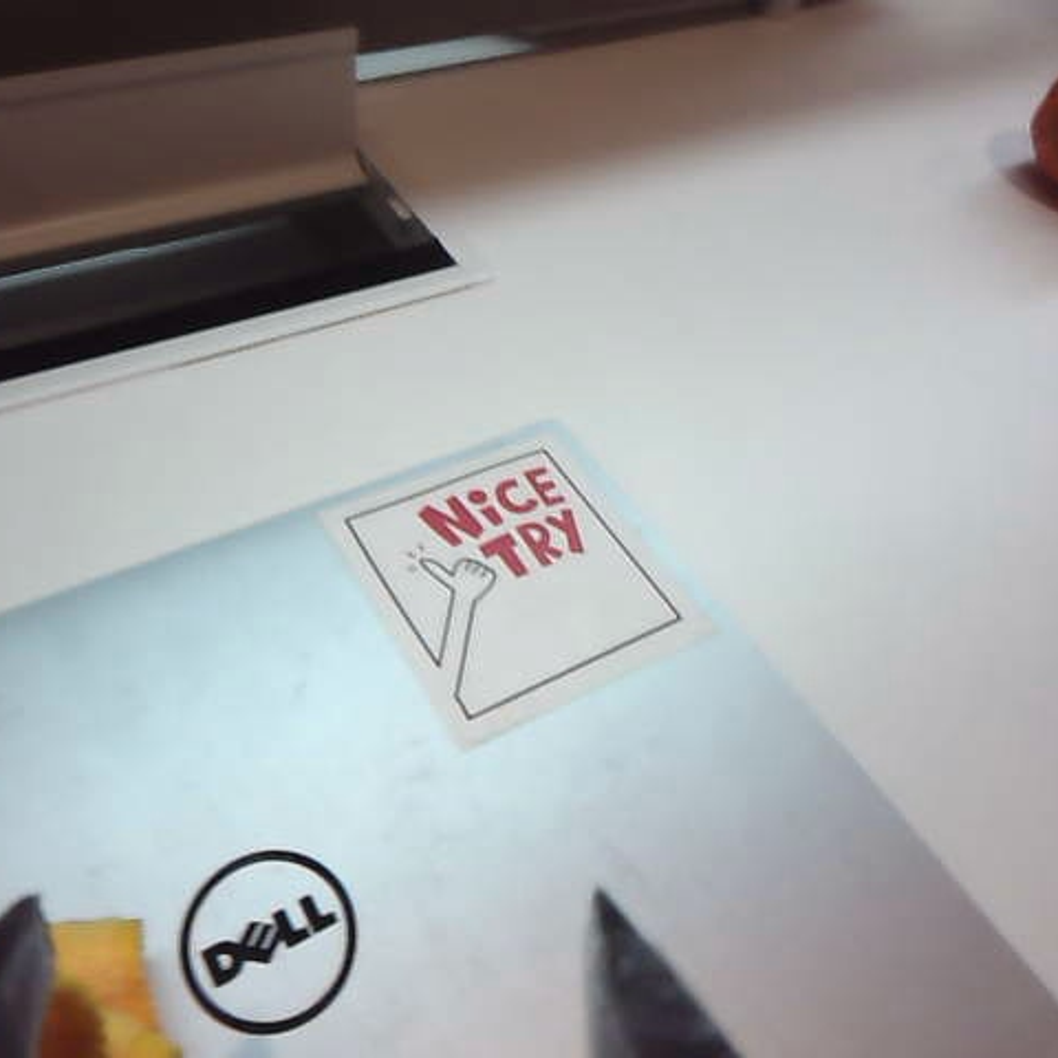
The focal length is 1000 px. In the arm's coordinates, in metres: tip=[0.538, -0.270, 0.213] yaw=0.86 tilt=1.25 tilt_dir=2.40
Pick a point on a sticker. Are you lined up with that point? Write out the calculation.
Sticker: at (519, 594)
Where the gripper would land if lowered straight down: below the picture
Error right in the picture ~ 0.050 m
Error up in the picture ~ 0.152 m
Picture right, in the arm's axes = (cos(yaw), sin(yaw)) = (cos(0.86), sin(0.86)) = (0.652, 0.758)
Picture up, in the arm's axes = (-sin(yaw), cos(yaw)) = (-0.758, 0.652)
Move = error right * picture right + error up * picture up = 0.050 * (0.652, 0.758) + 0.152 * (-0.758, 0.652) = (-0.083, 0.137) m
Target = tip + move = (0.538, -0.270) + (-0.083, 0.137) = (0.455, -0.133) m
Distance to move = sqrt((-0.083)**2 + 0.137**2) = 0.160 m
Lined up (within 0.02 m)? 0.160 >= 0.02, so no
